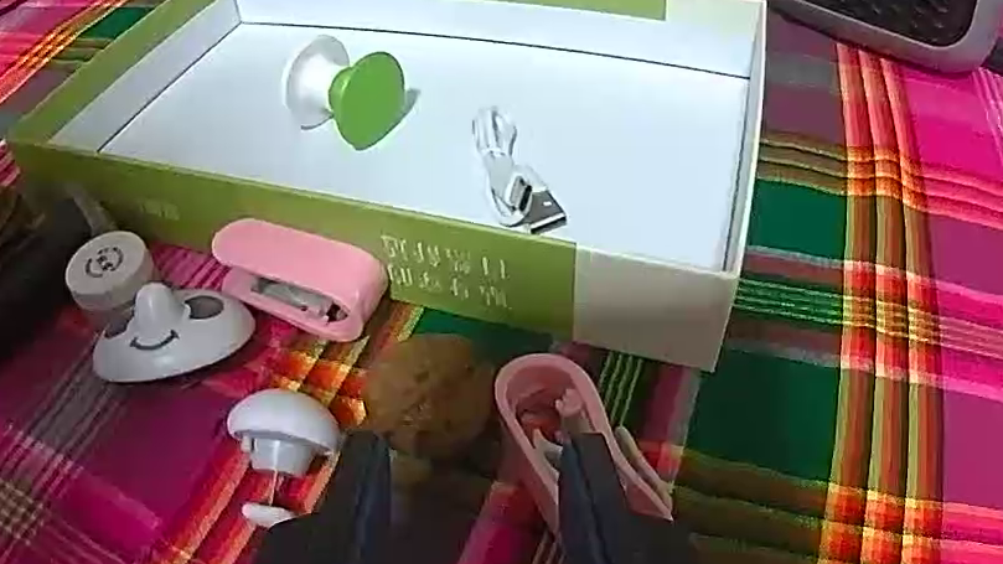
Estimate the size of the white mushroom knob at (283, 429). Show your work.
Real size: about 2.1 cm
Endpoints: (259, 390), (308, 469)
Size in the image = sqrt((308 - 259)^2 + (469 - 390)^2) = 93 px
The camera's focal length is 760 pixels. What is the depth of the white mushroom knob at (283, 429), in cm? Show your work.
Depth = focal length * real size / size in the image = 760 * 2.1 / 93 = 17.2 cm
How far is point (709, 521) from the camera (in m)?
0.157
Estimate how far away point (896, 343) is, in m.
0.185
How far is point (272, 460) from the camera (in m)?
0.160
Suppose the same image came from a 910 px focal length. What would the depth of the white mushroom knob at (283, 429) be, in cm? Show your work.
Depth = focal length * real size / size in the image = 910 * 2.1 / 93 = 20.5 cm
